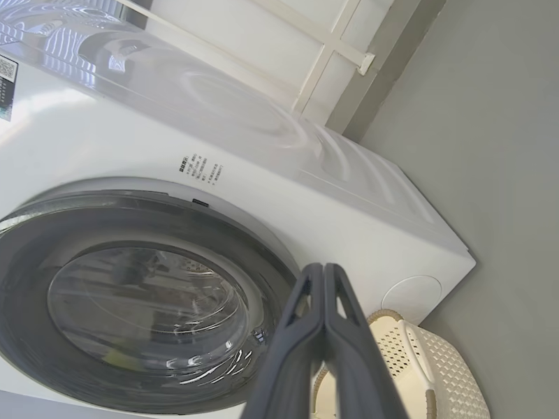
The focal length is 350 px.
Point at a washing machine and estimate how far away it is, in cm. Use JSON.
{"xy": [116, 199], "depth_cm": 35.5}
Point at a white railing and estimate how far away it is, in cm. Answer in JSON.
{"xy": [328, 35], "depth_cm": 106.2}
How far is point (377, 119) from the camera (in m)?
1.117
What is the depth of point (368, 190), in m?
0.518
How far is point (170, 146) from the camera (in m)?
0.379
